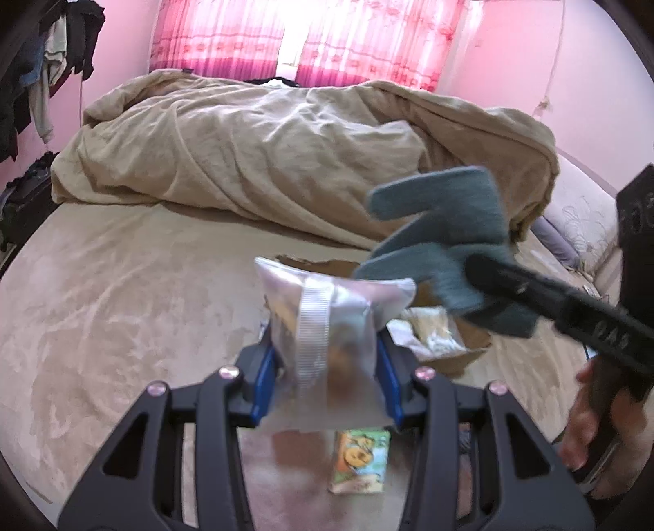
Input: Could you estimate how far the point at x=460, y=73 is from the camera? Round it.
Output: Around 190 cm
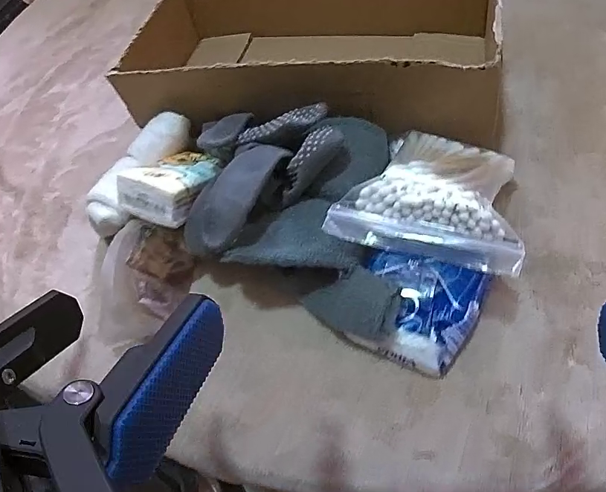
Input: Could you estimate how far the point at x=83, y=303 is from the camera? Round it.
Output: Around 29 cm
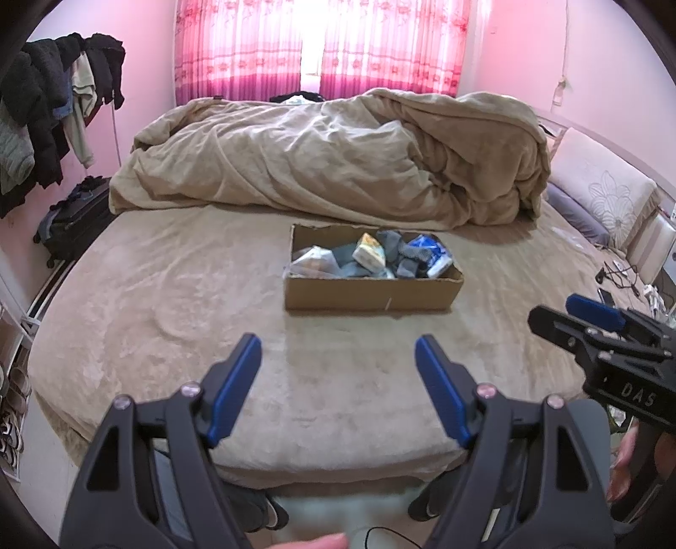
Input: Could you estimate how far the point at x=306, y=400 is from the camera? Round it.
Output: Around 27 cm
